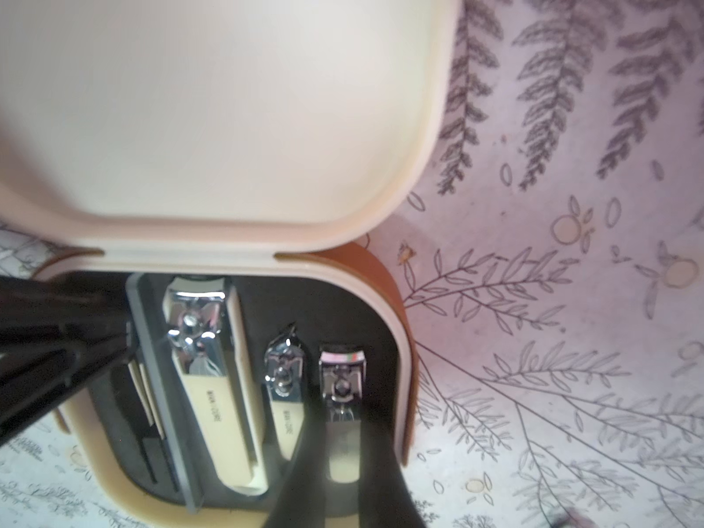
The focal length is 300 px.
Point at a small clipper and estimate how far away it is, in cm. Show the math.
Location: (286, 354)
Edge pixels: (268, 392), (303, 392)
Apparent span = 303 − 268 = 35 px
True span ≈ 1.1 cm
Distance from the camera = focal length × true span ÷ apparent span = 300 × 1.1 ÷ 35 = 9.4 cm
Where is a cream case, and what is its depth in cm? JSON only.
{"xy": [186, 138], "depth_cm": 6.2}
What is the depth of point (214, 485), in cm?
11.3
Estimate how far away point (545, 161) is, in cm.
7.3
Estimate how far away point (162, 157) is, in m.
0.064
